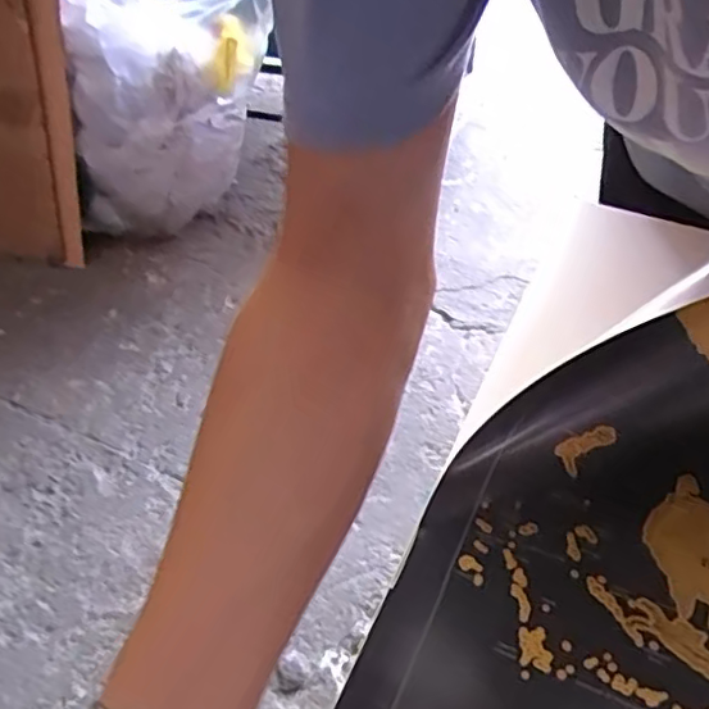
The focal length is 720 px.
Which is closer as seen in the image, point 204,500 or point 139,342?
point 204,500

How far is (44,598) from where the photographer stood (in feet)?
3.764

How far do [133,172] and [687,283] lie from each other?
4.696 feet

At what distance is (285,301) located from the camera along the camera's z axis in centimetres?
31.9

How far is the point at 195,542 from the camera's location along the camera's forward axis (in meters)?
0.314

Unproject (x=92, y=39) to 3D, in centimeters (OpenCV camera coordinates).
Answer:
(-52.9, -63.9, 147.2)

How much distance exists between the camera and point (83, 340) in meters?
1.494

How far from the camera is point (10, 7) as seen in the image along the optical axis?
143.9 cm

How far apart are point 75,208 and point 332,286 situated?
1.470 m

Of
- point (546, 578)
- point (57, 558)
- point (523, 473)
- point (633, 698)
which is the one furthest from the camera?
point (57, 558)

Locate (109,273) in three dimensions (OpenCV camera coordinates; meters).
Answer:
(-0.544, -0.180, 1.626)

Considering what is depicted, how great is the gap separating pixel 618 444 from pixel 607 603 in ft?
0.306

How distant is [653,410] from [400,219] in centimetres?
19.1

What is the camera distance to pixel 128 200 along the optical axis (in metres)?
1.625

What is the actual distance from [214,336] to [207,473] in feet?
3.705

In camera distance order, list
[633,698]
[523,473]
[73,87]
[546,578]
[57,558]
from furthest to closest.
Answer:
[73,87]
[57,558]
[523,473]
[546,578]
[633,698]

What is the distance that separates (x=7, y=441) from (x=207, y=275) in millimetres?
538

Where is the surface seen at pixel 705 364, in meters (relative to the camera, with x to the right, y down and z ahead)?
(0.202, 0.006, 0.408)

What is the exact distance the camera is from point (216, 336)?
55.89 inches

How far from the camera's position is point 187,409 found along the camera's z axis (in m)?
1.295

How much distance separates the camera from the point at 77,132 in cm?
155.4

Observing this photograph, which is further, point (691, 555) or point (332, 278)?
point (691, 555)

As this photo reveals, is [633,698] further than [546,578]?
No
